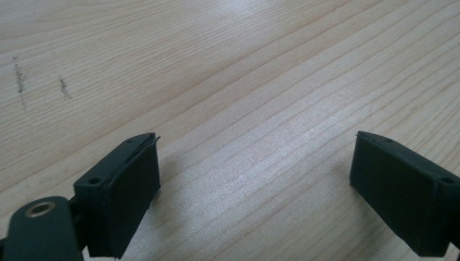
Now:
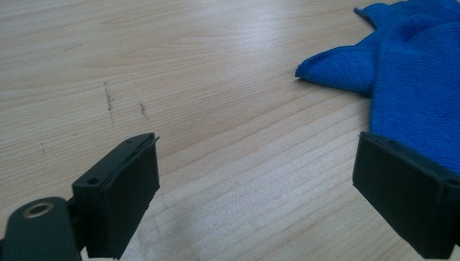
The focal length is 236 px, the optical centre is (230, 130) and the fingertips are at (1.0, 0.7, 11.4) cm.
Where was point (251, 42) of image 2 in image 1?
out of view
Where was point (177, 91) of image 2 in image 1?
[106, 59]
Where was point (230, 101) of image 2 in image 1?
[173, 63]
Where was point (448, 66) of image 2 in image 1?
out of view
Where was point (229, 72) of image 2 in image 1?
[173, 26]
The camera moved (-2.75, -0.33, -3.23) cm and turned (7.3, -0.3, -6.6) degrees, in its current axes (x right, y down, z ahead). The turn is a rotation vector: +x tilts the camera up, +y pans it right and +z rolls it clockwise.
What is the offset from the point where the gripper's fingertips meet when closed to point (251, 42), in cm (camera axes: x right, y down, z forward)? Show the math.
Same point in image 1: out of view, so can't triangulate
Depth ≈ 20.6 cm
Right of the camera = (x - centre x) * depth / focal length = (251 - 230) * 20.6 / 236 = 1.8 cm
Down from the camera = (y - centre y) * depth / focal length = (42 - 130) * 20.6 / 236 = -7.7 cm
From the fingertips = (right, down, depth) - fingertips = (1.8, -7.7, 20.6) - (1.0, 0.7, 11.4) = (0.8, -8.4, 9.2) cm
Between the fingers? no
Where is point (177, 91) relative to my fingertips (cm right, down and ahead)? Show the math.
Same point in image 1: (106, 59)
Lens distortion: small
With the camera's turn undone = (106, 59) rotated by (-7.3, 0.3, 6.6) degrees = (119, 78)
Disparity in x = 119 - 177 = -58 px
Pixels from centre = 119 - 230 = -111 px
Depth = (focal length * move right - pixels from centre * move ahead) / disparity = (236 * (-2.75) - (-111) * (-3.23)) / (-58) = (-649 - 358.53) / (-58) = -1007.53 / (-58) = 17.4 cm
Right of the camera = (x - centre x) * depth / focal length = (177 - 230) * 17.4 / 236 = -3.9 cm
Down from the camera = (y - centre y) * depth / focal length = (91 - 130) * 17.4 / 236 = -2.9 cm
From the fingertips = (right, down, depth) - fingertips = (-3.9, -2.9, 17.4) - (1.0, 0.7, 11.4) = (-4.9, -3.6, 6.0) cm
Between the fingers? no
